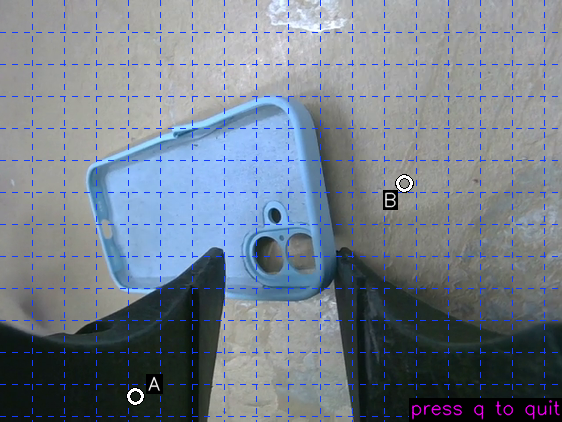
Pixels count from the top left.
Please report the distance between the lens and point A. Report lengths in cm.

about 6.0 cm

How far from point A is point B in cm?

about 10.6 cm

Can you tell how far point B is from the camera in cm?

about 13.3 cm

